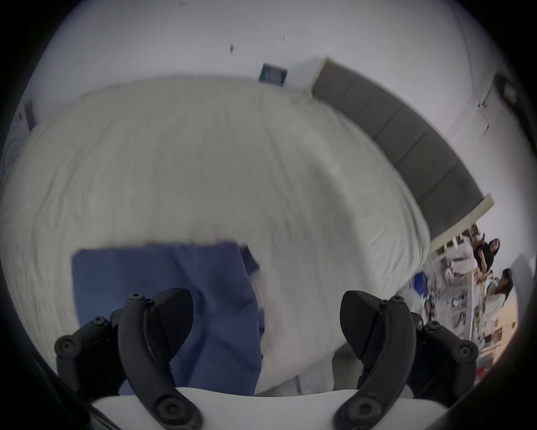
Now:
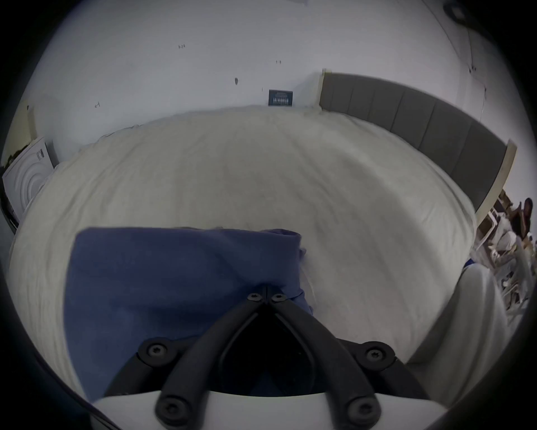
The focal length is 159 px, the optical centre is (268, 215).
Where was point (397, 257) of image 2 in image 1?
[334, 275]
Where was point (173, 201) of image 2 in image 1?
[149, 201]
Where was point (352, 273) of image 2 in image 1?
[292, 284]
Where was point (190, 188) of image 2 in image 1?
[165, 187]
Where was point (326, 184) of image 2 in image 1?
[290, 198]
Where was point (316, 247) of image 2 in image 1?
[268, 260]
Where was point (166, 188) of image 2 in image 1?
[142, 184]
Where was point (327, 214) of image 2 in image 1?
[284, 230]
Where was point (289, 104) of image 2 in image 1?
[281, 84]
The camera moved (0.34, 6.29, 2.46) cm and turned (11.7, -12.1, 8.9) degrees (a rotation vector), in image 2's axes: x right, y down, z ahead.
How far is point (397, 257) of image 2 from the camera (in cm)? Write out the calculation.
In image 1: (334, 275)
Lens distortion: too large to triangulate
Estimated depth ≈ 15.1 cm
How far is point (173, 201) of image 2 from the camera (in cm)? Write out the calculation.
In image 1: (149, 201)
Lens distortion: too large to triangulate
Estimated depth ≈ 18.9 cm
